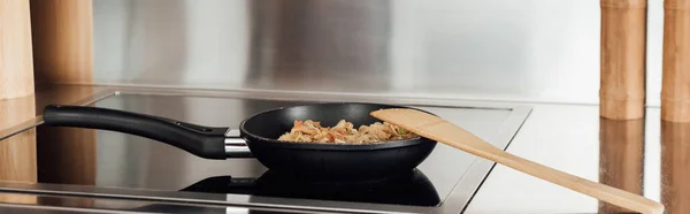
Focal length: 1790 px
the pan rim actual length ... 0.19 m
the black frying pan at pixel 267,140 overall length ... 0.38 m
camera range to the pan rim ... 1.68 m
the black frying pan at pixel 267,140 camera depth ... 1.70 m
